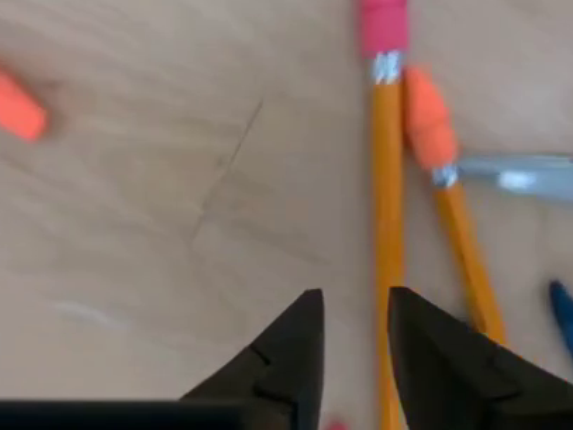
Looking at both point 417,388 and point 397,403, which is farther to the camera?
point 397,403

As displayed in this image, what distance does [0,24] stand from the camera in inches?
4.44

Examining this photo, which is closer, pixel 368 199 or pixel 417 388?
pixel 417 388

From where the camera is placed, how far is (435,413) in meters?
0.074

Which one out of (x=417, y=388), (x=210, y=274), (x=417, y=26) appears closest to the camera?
(x=417, y=388)

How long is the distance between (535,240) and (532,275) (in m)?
0.012

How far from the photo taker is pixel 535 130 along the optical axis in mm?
121

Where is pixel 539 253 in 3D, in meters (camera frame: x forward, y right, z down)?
(0.133, 0.077, 0.012)

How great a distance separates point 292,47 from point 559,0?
0.068 m

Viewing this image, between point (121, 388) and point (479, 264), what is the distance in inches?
4.64

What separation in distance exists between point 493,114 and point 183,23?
0.083 meters

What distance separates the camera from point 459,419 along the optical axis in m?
0.064

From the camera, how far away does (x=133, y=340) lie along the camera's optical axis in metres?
0.141

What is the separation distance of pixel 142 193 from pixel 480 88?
95 mm

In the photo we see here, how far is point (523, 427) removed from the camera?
0.048m

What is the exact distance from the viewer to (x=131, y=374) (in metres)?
0.145

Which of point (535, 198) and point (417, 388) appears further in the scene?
point (535, 198)

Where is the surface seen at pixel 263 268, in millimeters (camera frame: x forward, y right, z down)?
(134, -6, 16)

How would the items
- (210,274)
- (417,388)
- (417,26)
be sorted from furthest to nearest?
(210,274)
(417,26)
(417,388)

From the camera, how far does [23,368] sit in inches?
5.65

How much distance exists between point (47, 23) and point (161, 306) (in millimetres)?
80

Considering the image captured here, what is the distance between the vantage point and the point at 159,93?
118mm

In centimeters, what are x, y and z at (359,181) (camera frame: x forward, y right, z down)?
(12.6, 2.0, -0.9)
